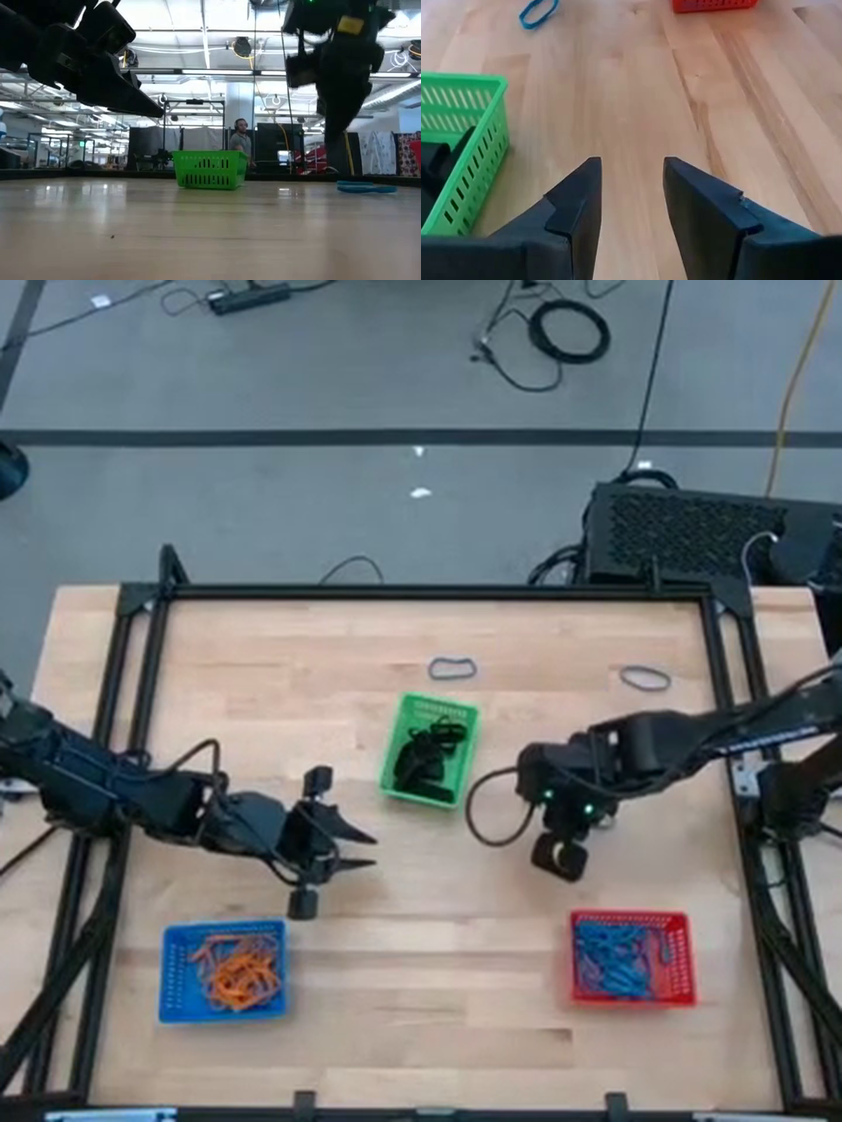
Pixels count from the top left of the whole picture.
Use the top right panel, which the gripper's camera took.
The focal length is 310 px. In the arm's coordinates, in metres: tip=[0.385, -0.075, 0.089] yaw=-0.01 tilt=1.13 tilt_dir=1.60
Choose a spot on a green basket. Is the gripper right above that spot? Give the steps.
Green basket: pixel (477, 185)
Where the gripper would land: (635, 271)
Gap right in the picture: about -0.093 m
Gap up in the picture: about 0.043 m
Picture right, in the arm's axes = (cos(yaw), sin(yaw)) = (cos(-0.01), sin(-0.01)) = (1.000, -0.010)
Picture up, in the arm's axes = (-sin(yaw), cos(yaw)) = (0.010, 1.000)
Move = gap right * picture right + gap up * picture up = -0.093 * (1.000, -0.010) + 0.043 * (0.010, 1.000) = (-0.093, 0.044) m
Goal = tip + move = (0.385, -0.075) + (-0.093, 0.044) = (0.292, -0.031) m
Length of the move = sqrt((-0.093)^2 + 0.044^2) = 0.103 m
Lined up (within 0.02 m)? 0.103 >= 0.02, so no
